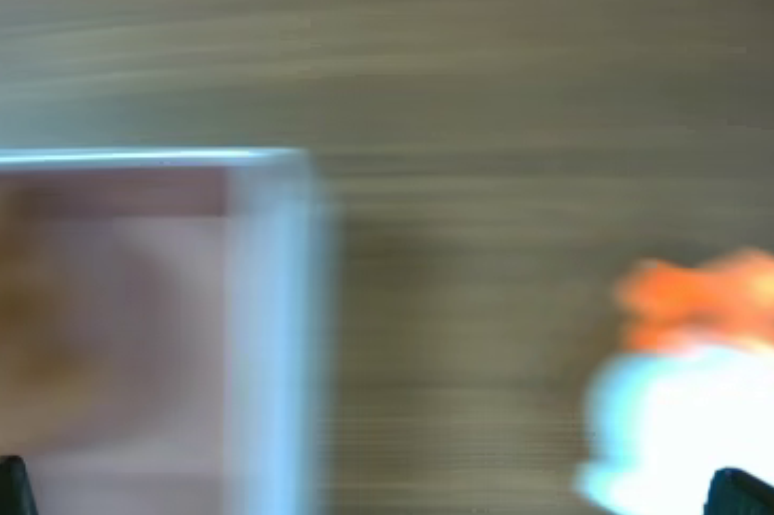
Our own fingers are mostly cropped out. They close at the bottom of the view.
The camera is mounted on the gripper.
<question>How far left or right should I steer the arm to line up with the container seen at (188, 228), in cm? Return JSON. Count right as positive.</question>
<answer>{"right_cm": -9.6}</answer>
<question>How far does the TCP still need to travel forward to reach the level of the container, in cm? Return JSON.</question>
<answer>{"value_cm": 24.1}</answer>
